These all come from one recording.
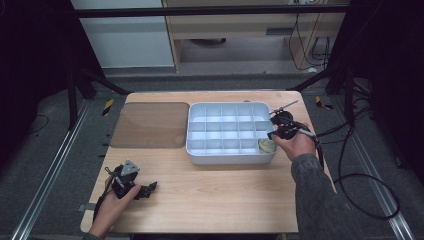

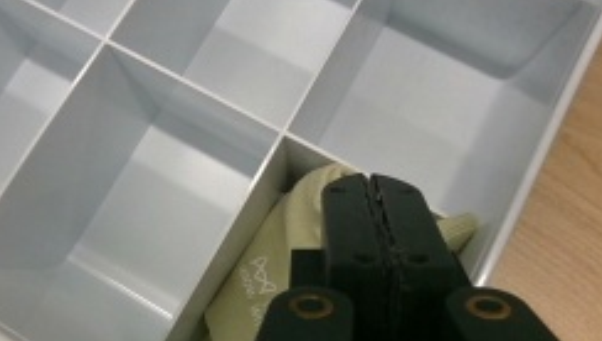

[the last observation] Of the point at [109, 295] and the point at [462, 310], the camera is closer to the point at [462, 310].
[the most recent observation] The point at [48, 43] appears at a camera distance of 20.7 centimeters.
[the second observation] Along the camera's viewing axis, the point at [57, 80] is 22.1 centimeters out.
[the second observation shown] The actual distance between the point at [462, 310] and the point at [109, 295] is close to 15.6 centimeters.
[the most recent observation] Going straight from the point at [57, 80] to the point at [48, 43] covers 1.8 centimeters.
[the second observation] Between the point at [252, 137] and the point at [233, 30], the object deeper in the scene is the point at [233, 30].
